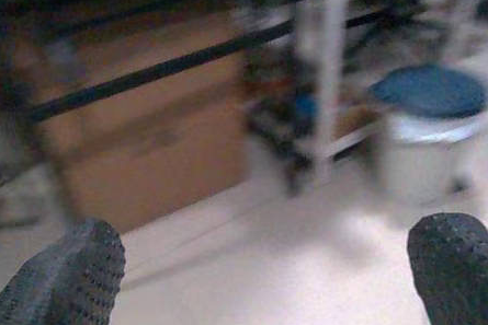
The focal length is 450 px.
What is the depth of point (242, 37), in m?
0.927
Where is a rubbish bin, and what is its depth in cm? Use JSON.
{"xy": [431, 122], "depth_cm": 97.4}
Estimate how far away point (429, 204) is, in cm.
112.5
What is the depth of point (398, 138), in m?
1.025
